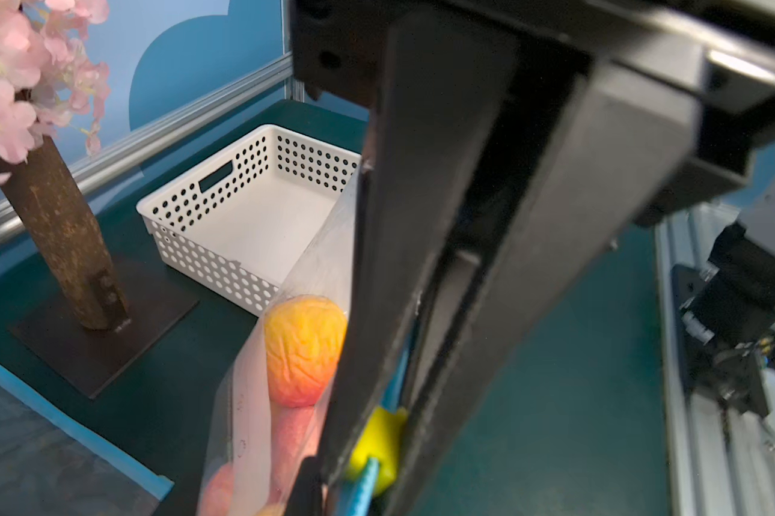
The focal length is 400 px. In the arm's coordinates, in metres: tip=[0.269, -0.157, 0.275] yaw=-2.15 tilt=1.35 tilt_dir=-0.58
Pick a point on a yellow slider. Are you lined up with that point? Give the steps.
Yellow slider: at (377, 440)
Where the gripper would land if lowered straight down: (330, 457)
Gap right in the image ≈ 0.010 m
Gap up in the image ≈ -0.002 m
Image right, in the arm's axes = (cos(yaw), sin(yaw)) = (cos(-2.15), sin(-2.15)) = (-0.547, -0.837)
Image up, in the arm's axes = (-sin(yaw), cos(yaw)) = (0.837, -0.547)
Move = gap right × image right + gap up × image up = 0.010 × (-0.547, -0.837) + (-0.002) × (0.837, -0.547) = (-0.007, -0.007) m
New position = tip + move = (0.269, -0.157) + (-0.007, -0.007) = (0.262, -0.164) m
Distance to move = √((-0.007)² + (-0.007)²) = 0.010 m
Lined up (within 0.02 m)? 0.010 < 0.02, so yes
